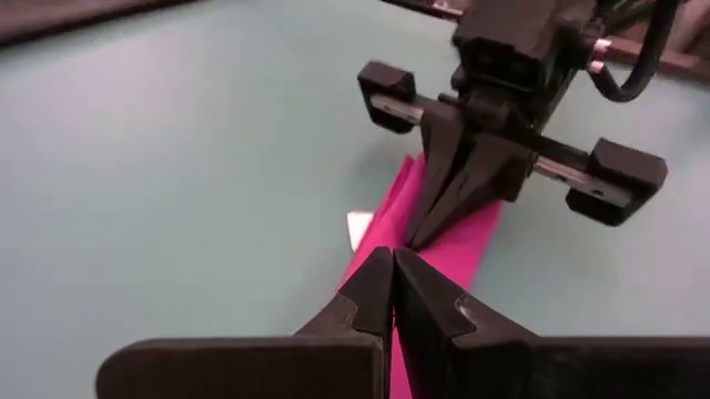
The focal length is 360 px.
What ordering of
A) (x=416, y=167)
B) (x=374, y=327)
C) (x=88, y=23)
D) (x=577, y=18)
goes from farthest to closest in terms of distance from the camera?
(x=88, y=23) > (x=416, y=167) > (x=577, y=18) > (x=374, y=327)

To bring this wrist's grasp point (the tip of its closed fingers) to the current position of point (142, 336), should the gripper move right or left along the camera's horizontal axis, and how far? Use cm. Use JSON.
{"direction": "left", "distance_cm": 11.7}

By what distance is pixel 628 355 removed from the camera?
0.115ft

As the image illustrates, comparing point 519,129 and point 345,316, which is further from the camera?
point 519,129

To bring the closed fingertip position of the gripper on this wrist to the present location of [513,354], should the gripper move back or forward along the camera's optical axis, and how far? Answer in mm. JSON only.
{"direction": "back", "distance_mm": 71}

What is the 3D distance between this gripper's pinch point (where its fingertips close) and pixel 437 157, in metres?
0.13

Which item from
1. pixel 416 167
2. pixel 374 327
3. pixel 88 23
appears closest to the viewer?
pixel 374 327

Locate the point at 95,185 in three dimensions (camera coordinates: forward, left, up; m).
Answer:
(0.245, 0.180, 0.011)

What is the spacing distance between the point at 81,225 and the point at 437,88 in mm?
371

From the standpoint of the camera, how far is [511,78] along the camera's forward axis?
200 millimetres

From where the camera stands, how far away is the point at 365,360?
36 millimetres

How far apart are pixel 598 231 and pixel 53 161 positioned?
1.340 ft

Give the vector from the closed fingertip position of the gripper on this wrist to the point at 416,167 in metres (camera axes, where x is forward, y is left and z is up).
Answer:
(0.149, -0.032, 0.043)

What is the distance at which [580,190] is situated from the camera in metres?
0.21

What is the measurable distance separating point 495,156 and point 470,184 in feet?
0.07

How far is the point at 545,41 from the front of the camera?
0.594 feet

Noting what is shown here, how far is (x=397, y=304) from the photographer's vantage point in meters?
0.09

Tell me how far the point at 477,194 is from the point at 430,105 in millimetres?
71

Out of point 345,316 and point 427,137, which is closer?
point 345,316

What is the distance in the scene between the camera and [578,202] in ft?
0.73

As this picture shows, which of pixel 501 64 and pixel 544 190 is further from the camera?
pixel 544 190

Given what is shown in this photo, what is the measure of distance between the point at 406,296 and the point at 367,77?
0.652 ft

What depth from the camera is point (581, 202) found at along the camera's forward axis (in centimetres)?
22.2

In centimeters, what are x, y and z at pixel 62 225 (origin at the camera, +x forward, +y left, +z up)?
(21.6, 17.9, -1.5)

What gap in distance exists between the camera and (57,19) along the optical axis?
37.1 centimetres

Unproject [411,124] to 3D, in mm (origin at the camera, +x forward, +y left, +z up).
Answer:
(270, -40, 58)
